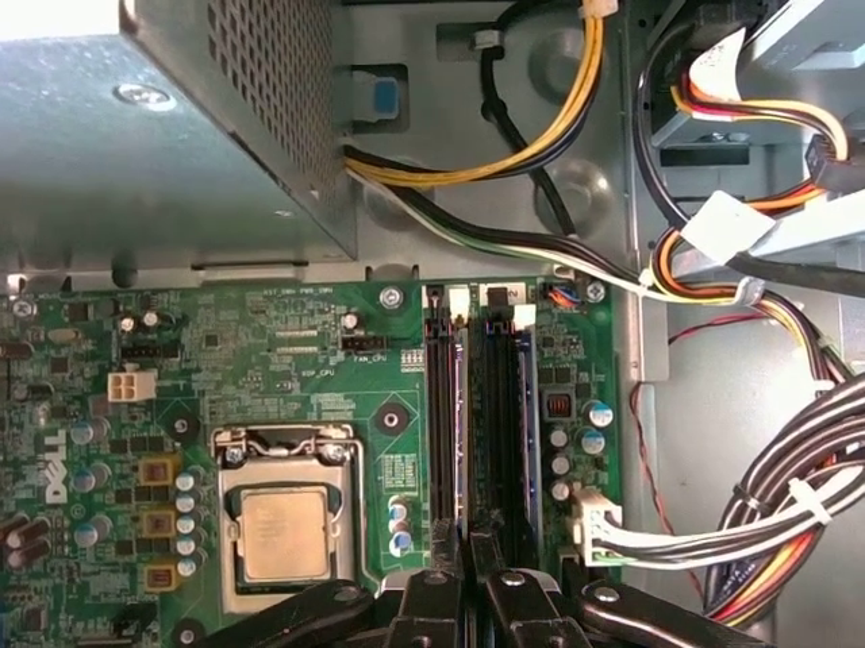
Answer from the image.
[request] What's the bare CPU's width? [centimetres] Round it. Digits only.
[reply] 3
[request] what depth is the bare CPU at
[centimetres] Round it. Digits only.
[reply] 19
